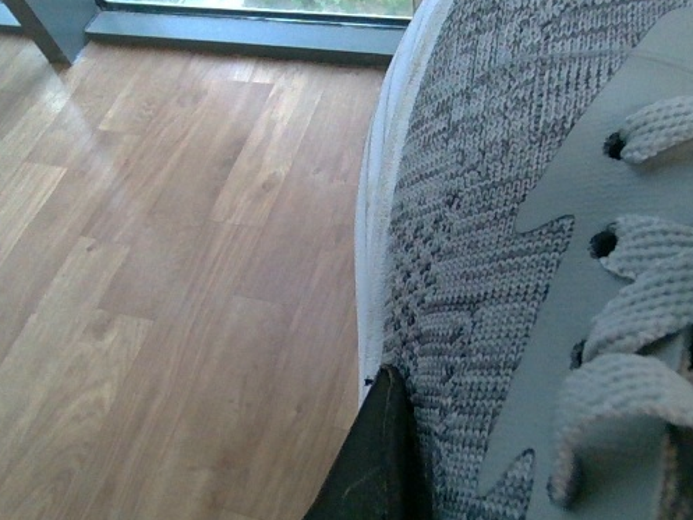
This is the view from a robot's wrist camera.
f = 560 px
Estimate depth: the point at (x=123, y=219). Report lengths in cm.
92.4 cm
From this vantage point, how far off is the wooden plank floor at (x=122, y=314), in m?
0.816 m
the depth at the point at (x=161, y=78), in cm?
112.7 cm
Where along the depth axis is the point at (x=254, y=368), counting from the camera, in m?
0.736 m
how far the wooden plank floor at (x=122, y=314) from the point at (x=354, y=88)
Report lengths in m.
0.554 m
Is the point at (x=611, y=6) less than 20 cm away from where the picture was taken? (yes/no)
yes
